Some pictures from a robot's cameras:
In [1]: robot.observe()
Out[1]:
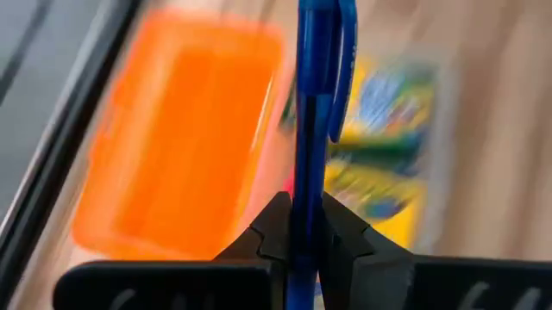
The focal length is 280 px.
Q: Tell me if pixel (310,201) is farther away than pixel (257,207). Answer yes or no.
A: No.
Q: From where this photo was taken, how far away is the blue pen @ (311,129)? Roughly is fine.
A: About 8 cm.
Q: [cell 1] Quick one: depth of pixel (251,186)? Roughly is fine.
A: About 24 cm.
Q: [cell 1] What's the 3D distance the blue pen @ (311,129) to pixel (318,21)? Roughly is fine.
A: About 3 cm.
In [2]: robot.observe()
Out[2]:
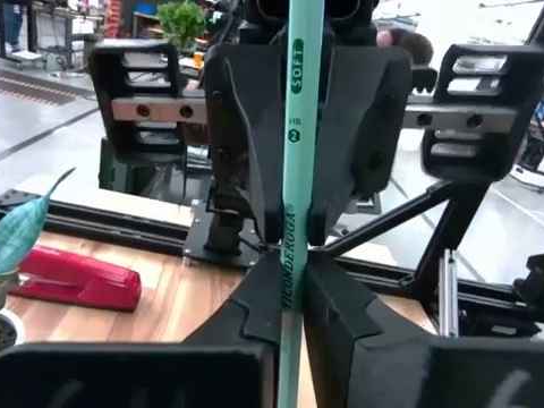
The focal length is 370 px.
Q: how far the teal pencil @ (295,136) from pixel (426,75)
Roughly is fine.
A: About 11 cm.
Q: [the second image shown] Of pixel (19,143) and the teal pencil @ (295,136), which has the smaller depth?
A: The teal pencil @ (295,136).
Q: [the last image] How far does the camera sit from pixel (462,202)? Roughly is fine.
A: About 59 cm.
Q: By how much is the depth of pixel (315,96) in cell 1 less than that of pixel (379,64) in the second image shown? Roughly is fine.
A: 7 cm.
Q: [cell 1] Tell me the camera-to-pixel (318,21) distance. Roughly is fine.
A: About 7 cm.
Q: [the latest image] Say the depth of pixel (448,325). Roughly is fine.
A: About 59 cm.
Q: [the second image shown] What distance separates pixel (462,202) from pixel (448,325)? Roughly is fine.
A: About 20 cm.
